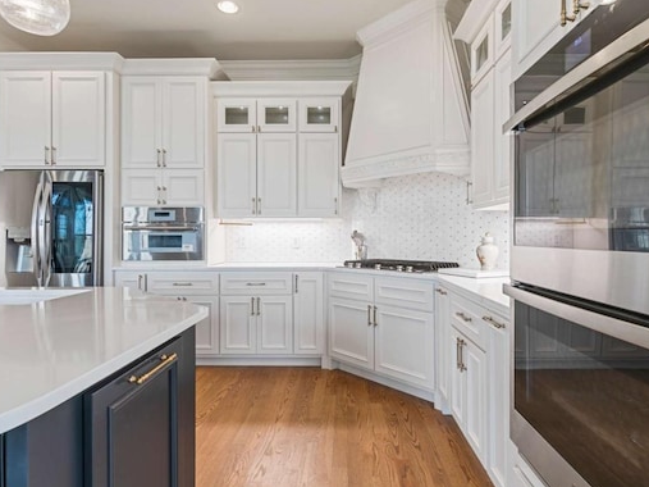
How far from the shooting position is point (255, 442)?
233 centimetres

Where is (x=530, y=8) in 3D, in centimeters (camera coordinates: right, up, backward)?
(56, 63, -111)

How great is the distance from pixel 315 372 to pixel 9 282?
272cm

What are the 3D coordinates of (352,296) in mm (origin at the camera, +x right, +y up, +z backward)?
(234, -434, -3410)

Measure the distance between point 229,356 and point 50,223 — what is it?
6.19ft

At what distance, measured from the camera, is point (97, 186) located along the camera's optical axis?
364 centimetres

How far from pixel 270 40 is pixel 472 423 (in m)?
3.48

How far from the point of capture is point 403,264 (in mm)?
3203

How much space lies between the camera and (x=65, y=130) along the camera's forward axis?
368 centimetres

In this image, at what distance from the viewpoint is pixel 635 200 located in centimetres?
66

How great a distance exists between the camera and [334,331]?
3574 mm

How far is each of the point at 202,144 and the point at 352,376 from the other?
7.94 ft

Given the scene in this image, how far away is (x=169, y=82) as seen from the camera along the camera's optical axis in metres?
3.79

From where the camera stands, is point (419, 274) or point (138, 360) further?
point (419, 274)

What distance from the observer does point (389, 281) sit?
3.09 m

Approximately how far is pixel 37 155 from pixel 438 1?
139 inches

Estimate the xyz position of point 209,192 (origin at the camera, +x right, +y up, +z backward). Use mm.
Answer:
(-1048, 462, -3850)

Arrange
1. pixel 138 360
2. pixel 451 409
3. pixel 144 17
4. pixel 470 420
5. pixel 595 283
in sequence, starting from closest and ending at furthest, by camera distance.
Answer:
pixel 595 283, pixel 138 360, pixel 470 420, pixel 451 409, pixel 144 17

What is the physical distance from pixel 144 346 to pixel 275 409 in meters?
1.97

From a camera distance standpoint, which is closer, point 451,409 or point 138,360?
point 138,360

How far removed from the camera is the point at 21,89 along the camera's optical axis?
3692 millimetres

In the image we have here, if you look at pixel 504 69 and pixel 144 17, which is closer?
pixel 504 69

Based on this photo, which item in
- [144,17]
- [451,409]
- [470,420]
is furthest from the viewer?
[144,17]
